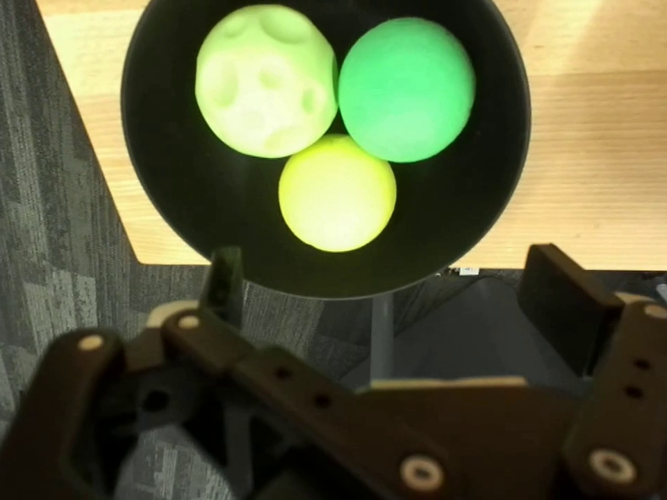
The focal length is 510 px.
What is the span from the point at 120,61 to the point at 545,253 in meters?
0.230

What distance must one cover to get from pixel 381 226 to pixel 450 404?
0.163 meters

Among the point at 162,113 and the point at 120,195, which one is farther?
the point at 120,195

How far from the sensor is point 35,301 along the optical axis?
174.9 centimetres

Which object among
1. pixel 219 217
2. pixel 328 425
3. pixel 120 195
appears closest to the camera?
pixel 328 425

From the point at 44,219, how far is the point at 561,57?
62.48 inches

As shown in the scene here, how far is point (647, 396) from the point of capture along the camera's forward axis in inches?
3.32

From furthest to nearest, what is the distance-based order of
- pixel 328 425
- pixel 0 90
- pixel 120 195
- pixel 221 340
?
pixel 0 90 → pixel 120 195 → pixel 221 340 → pixel 328 425

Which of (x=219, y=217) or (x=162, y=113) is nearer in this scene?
(x=162, y=113)

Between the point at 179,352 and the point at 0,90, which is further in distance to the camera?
the point at 0,90

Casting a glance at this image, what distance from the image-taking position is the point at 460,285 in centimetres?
153.0

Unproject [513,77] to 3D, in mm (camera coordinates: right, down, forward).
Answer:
(65, -63, 190)

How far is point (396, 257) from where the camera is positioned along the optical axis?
261mm

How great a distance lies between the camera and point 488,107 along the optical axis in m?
0.216

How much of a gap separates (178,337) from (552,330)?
0.331 ft

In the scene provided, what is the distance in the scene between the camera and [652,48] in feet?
0.791

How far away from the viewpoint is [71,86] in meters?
0.275

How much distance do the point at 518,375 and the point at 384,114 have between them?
1.072 meters

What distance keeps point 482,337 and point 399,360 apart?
335mm

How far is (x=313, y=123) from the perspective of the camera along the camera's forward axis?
0.709ft

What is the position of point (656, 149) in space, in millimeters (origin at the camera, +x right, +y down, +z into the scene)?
(166, -52, 271)

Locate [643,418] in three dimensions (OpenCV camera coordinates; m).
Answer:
(0.047, 0.025, 0.079)

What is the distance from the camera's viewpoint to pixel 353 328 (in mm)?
1685
